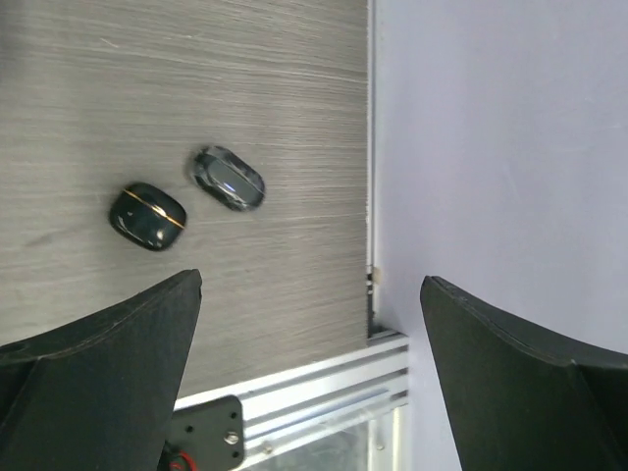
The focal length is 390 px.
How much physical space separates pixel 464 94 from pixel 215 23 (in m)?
0.225

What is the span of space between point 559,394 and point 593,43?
11.52 inches

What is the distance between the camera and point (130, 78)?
0.285 m

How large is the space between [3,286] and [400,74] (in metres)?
0.399

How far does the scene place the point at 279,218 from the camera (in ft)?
1.186

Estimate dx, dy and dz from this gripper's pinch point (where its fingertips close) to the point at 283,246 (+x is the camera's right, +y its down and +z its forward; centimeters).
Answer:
(-2.8, -0.7, 21.8)

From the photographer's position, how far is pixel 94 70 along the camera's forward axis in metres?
0.272

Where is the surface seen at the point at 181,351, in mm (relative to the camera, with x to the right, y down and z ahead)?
(-45, 39, 128)

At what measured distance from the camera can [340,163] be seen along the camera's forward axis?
1.278 ft

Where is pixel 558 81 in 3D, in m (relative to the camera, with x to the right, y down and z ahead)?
(0.179, -0.113, 0.280)

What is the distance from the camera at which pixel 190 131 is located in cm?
31.2

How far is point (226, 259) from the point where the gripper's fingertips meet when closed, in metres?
0.205

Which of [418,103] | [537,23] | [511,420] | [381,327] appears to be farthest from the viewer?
[381,327]

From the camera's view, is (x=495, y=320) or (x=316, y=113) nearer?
(x=495, y=320)

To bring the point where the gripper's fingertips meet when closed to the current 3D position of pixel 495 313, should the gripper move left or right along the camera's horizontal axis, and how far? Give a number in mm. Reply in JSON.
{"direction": "right", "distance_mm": 49}

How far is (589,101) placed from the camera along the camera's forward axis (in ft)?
0.867

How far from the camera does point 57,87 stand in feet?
0.863

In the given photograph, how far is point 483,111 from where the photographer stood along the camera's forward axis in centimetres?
33.4

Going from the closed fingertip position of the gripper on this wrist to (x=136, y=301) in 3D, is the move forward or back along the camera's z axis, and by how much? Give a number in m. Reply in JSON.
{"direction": "back", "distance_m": 0.045}

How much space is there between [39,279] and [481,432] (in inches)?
11.74

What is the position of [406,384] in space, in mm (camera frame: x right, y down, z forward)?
(113, 184, 472)

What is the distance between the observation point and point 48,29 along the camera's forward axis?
0.842ft

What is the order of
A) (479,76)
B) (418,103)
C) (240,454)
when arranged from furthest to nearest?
(418,103)
(240,454)
(479,76)

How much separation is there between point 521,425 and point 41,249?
0.307m

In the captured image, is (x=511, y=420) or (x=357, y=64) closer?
(x=511, y=420)

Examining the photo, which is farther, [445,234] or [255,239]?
[445,234]

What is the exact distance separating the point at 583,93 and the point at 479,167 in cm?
9.5
